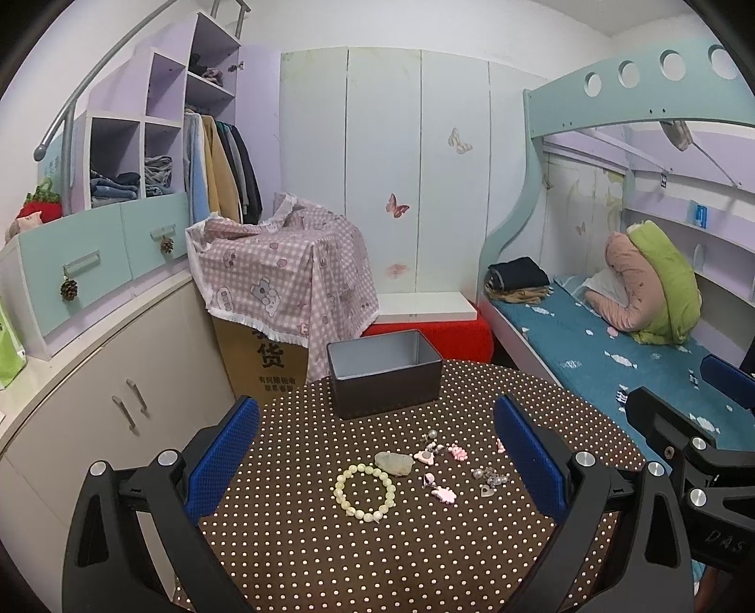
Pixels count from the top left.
(1) The brown dotted cloth at (331, 557) is fixed. To meet it, should the pink checked cloth at (283, 278) go farther from the camera or closer to the camera? Reply with one of those two words.
Solution: closer
(2) From this view, does the open dark box at (385, 373) appear narrower than 68mm? Yes or no?
Solution: no
(3) is the brown dotted cloth at (331, 557) down or up from the pink checked cloth at (283, 278) in the photo? one word answer
Solution: down
(4) Compared to the pink checked cloth at (283, 278), is the grey-green stone down or up on screen?
Solution: down
(5) The brown dotted cloth at (331, 557) is the goal: which vertical direction on screen gets the open dark box at (385, 373) there?
Solution: down
